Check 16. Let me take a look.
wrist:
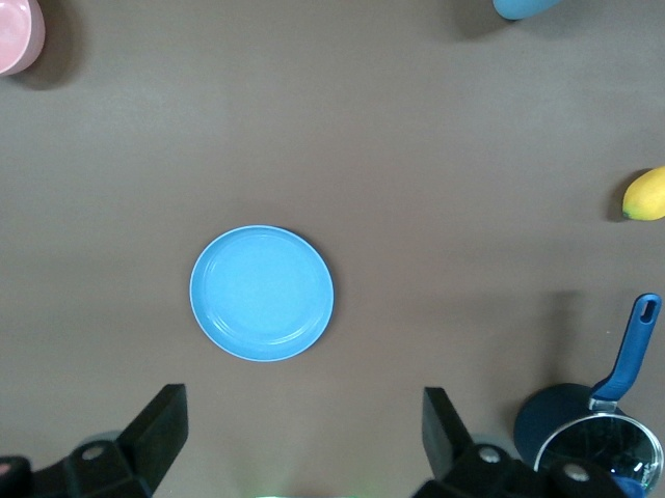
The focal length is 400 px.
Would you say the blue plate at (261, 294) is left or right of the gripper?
left
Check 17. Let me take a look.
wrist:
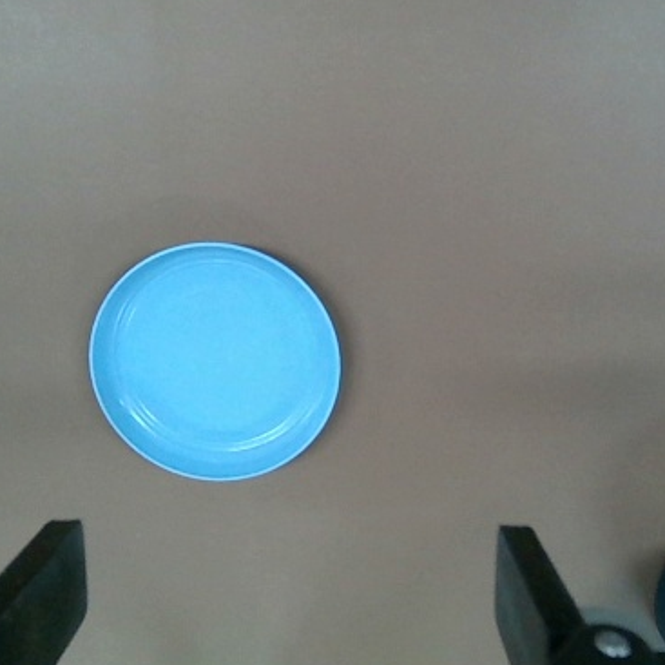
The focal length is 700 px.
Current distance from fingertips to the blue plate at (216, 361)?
0.418 meters
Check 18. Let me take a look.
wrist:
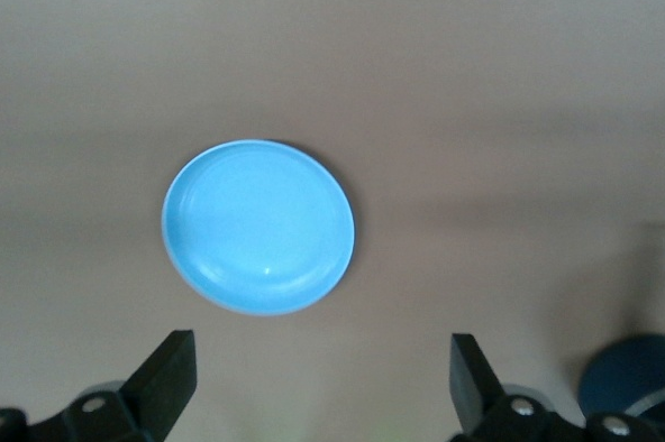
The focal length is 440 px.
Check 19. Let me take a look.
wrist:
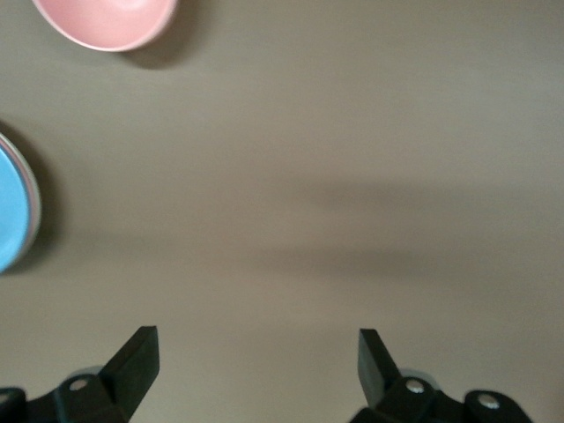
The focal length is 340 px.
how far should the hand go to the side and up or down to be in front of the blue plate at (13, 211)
0.298 meters to the left, 0.034 meters up
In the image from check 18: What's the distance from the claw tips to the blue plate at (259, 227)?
0.317 meters
